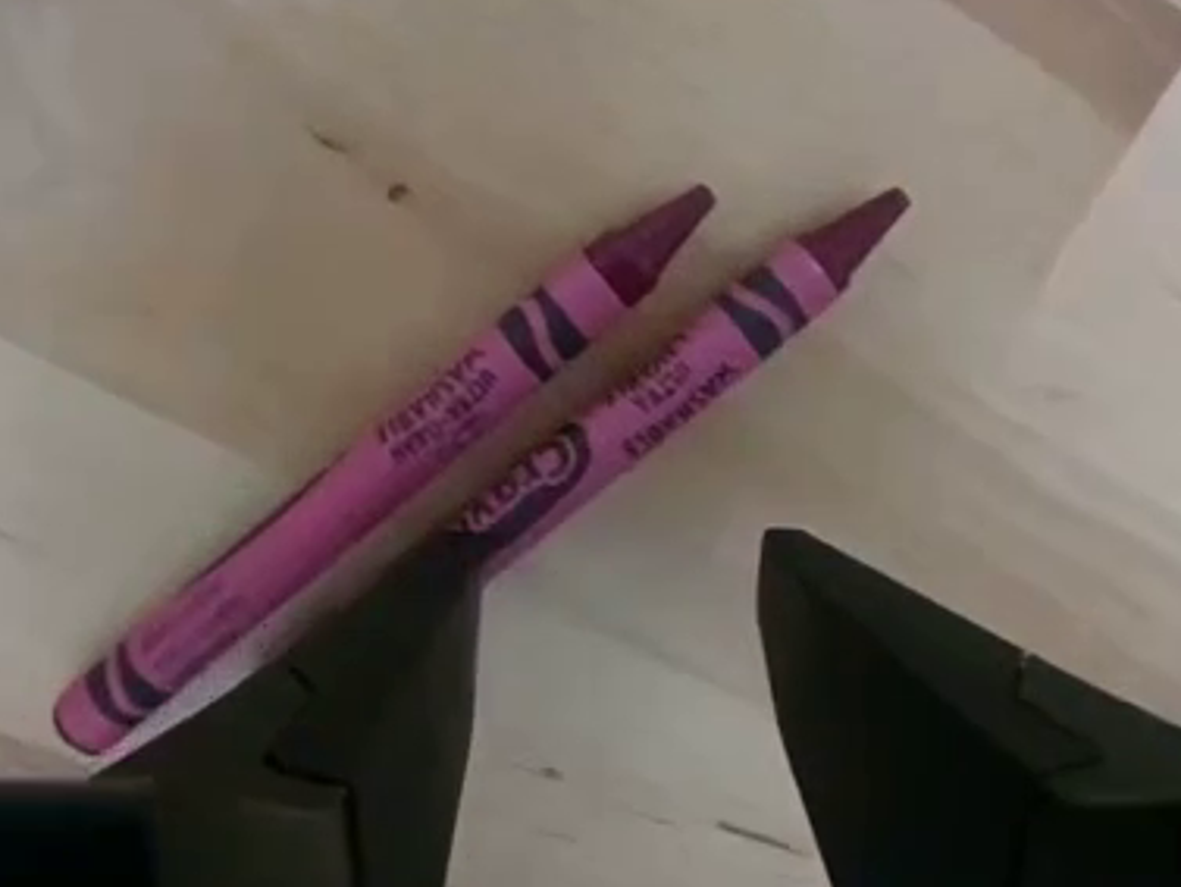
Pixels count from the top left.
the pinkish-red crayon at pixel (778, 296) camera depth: 10.6 centimeters
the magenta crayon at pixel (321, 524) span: 9.4 centimeters
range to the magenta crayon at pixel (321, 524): 10.7 centimeters
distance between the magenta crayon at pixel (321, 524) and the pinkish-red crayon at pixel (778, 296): 5.4 centimeters
